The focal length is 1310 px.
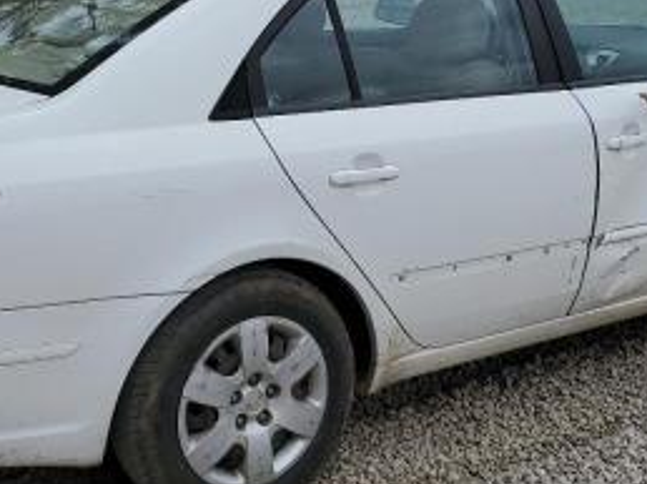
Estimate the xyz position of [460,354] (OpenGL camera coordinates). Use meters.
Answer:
(0.41, -0.34, -3.94)

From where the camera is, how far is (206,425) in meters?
3.40

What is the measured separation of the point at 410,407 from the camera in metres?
4.30

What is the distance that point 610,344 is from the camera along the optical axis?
15.9ft

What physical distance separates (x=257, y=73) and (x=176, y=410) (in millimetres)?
888

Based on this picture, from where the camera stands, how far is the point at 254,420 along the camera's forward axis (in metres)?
3.45

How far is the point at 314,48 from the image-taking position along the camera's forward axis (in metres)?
3.54

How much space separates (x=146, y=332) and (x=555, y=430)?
155 cm

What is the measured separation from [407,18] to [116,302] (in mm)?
1308

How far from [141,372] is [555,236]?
4.60 ft

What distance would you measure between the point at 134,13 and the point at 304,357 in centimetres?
102

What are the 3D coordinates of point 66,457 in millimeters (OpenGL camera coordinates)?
(-626, -524, -3184)

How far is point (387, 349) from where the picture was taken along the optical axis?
12.2 ft

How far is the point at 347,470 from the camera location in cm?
386

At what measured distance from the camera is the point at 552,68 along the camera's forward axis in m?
3.99

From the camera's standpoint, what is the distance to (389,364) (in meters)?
3.76

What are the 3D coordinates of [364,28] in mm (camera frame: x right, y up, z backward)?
(116, 601, -3679)
